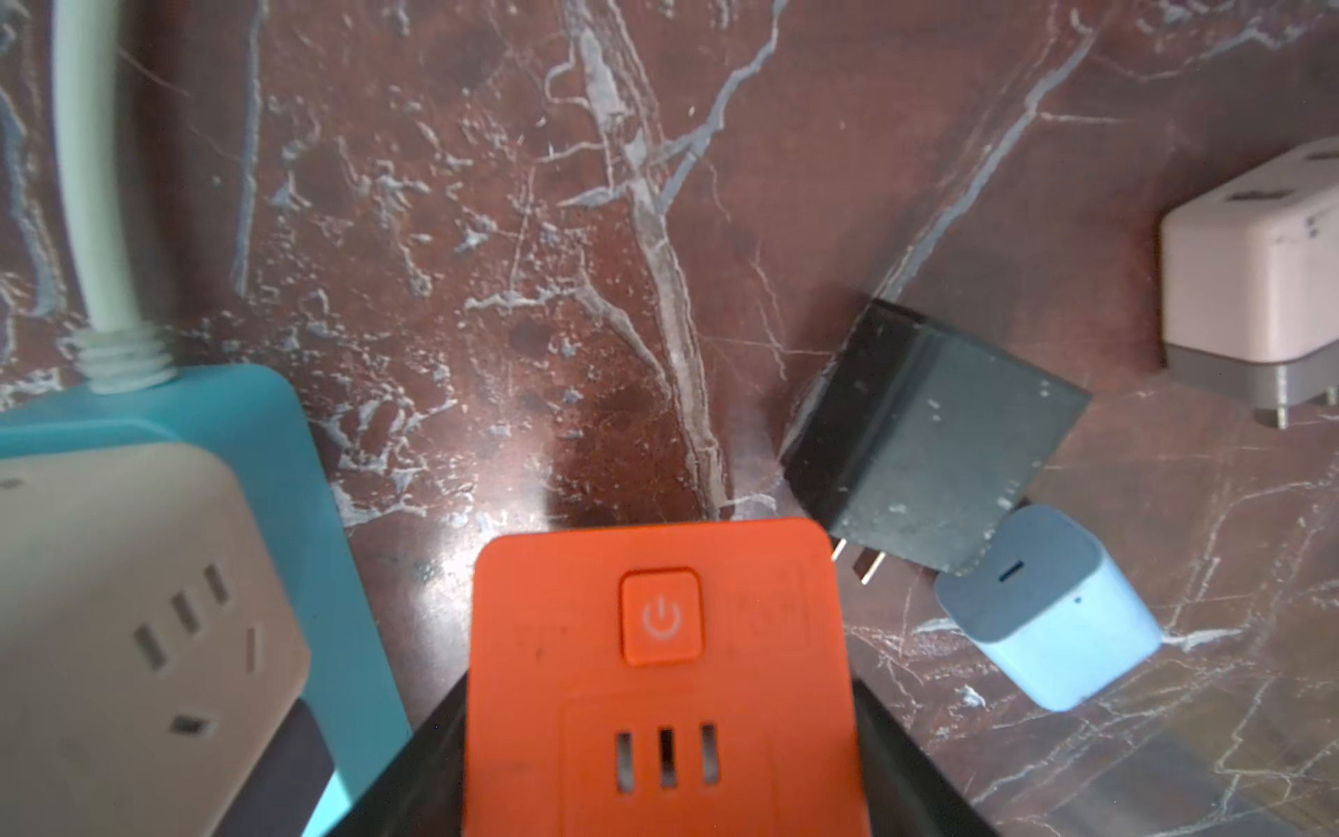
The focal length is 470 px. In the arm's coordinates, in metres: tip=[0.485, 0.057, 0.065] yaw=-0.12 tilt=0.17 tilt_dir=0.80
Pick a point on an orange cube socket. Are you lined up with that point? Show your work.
Orange cube socket: pixel (659, 651)
Spot straight below the gripper: (644, 539)
Offset right in the picture ≈ -0.002 m
Offset up in the picture ≈ 0.023 m, ignoring height (the point only appears below the landing spot because of the viewpoint)
Picture right, in the arm's axes = (cos(yaw), sin(yaw)) = (cos(-0.12), sin(-0.12)) = (0.993, -0.120)
Picture up, in the arm's axes = (-sin(yaw), cos(yaw)) = (0.120, 0.993)
Move = offset right * picture right + offset up * picture up = -0.002 * (0.993, -0.120) + 0.023 * (0.120, 0.993) = (0.001, 0.023) m
Target = tip + move = (0.485, 0.057) + (0.001, 0.023) = (0.486, 0.080) m
Distance to move = sqrt(0.001^2 + 0.023^2) = 0.023 m
Lined up (within 0.02 m)? 0.023 >= 0.02, so no
